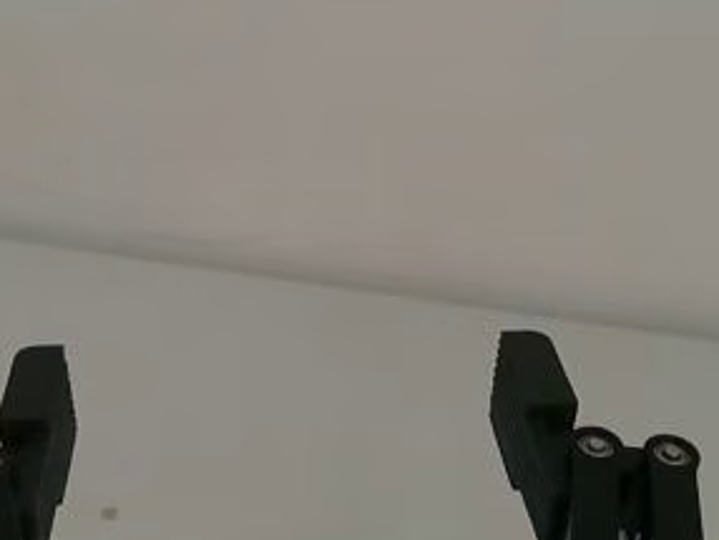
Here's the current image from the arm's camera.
Operator: What's the z-distance of the surface at (x=566, y=254) from the camera? In inches, please. Digits only.
Robot: 17.2
Operator: From the camera, how far is the surface at (x=285, y=398)? In inches, please. Digits only.
Robot: 15.5
Operator: Estimate depth: the surface at (x=152, y=378). In inches, please. Digits only.
Robot: 15.5
Operator: Distance of the surface at (x=114, y=101) relative to the surface at (x=544, y=242)? In inches, please. Digits only.
Robot: 7.8
Operator: Along the viewing direction, how far away is the surface at (x=277, y=315)? In inches, please. Digits only.
Robot: 17.1
Operator: Measure the surface at (x=152, y=378) to the surface at (x=285, y=398), straight line. In inches, please. Digits only.
Robot: 2.1
